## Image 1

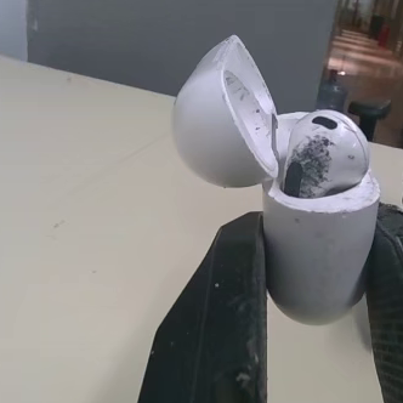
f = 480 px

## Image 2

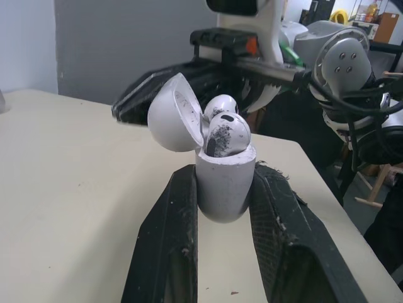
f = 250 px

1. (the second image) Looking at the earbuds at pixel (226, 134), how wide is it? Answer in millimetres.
14 mm
